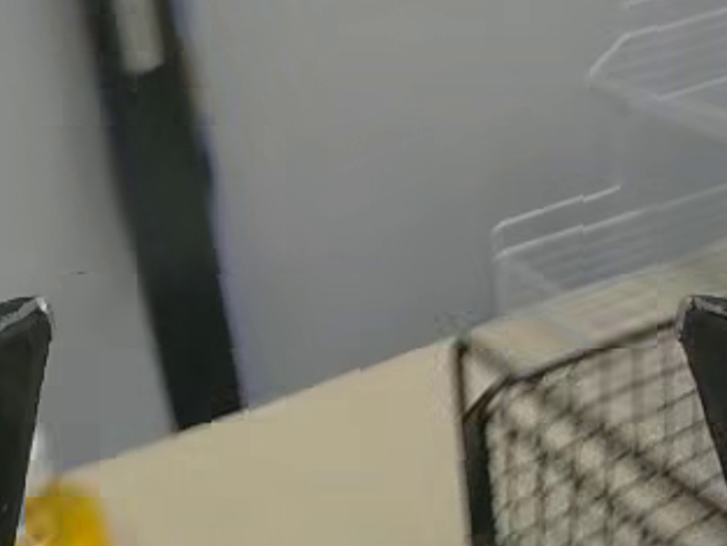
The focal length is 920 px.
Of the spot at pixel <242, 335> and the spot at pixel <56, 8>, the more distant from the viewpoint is the spot at pixel <242, 335>.
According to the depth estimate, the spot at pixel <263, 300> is 77.5 cm from the camera.
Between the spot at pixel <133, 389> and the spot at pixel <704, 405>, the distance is 70.1 cm.
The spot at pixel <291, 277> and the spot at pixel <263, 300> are 3.1 cm apart.
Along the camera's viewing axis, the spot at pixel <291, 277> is 77.9 cm out.
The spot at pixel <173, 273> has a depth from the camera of 73.2 cm.
